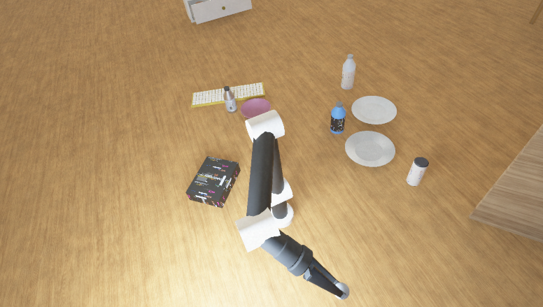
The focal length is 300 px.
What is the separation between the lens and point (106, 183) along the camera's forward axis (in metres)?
1.41

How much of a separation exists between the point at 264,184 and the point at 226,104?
956 mm

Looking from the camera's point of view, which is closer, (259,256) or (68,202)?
(259,256)

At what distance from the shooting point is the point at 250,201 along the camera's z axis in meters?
0.74

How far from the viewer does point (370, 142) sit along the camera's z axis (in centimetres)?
140.6

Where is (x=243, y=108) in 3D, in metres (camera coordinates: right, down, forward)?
(-0.156, -0.245, 1.625)

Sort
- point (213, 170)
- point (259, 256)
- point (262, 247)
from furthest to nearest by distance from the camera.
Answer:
point (213, 170)
point (259, 256)
point (262, 247)

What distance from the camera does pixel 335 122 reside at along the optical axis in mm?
1412

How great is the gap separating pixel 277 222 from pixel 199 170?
42.8 cm

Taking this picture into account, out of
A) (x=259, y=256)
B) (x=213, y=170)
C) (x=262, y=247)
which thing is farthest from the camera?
(x=213, y=170)

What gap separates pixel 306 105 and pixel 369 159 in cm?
47.7

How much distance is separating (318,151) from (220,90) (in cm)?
73.9

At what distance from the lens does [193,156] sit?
1.47m

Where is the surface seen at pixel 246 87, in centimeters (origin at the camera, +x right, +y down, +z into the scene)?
(-14.9, -39.3, 176.9)

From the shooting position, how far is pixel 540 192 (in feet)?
2.94

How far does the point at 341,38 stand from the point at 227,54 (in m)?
0.80

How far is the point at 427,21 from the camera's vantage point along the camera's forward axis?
6.818ft

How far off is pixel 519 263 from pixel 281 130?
0.93 meters

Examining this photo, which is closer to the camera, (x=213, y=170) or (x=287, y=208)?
(x=287, y=208)

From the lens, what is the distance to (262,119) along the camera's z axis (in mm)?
813

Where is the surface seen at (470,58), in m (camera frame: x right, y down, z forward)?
(1.171, -0.560, 1.754)

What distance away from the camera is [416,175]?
1176mm

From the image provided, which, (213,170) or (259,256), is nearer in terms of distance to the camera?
(259,256)
